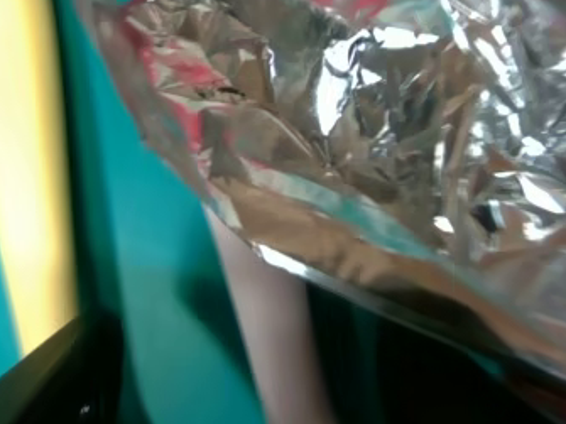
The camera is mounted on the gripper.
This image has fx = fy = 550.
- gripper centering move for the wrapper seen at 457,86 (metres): right 0.033 and up 0.042
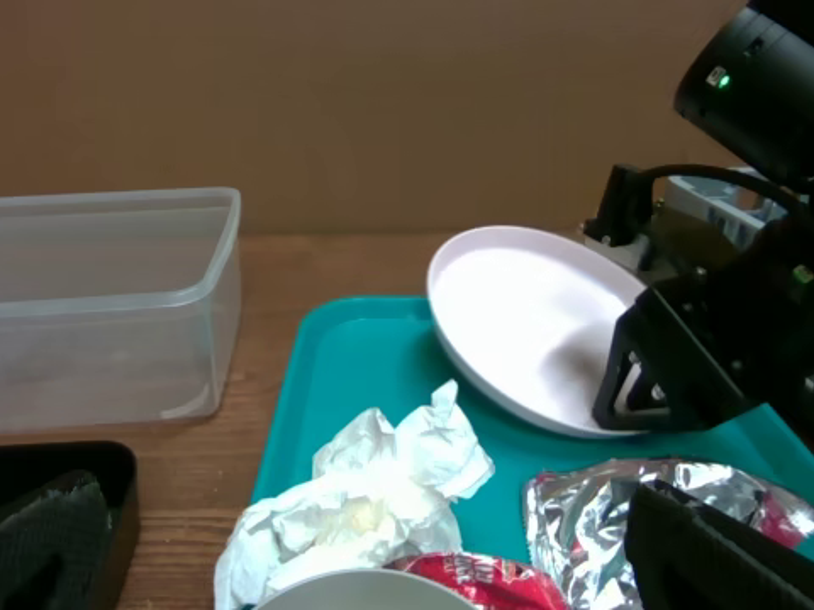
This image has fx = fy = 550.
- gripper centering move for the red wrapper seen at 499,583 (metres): right 0.056 and down 0.137
